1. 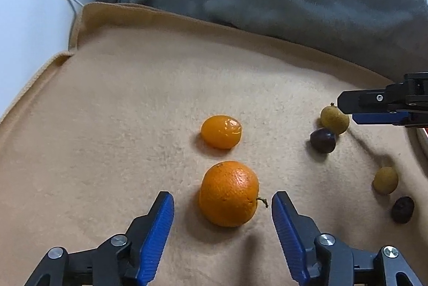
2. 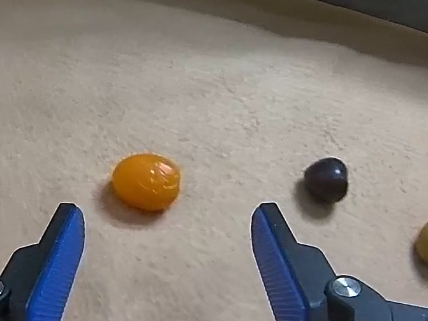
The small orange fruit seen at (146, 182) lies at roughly 15 centimeters from the camera.
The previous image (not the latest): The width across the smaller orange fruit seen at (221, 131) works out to 3 centimeters.
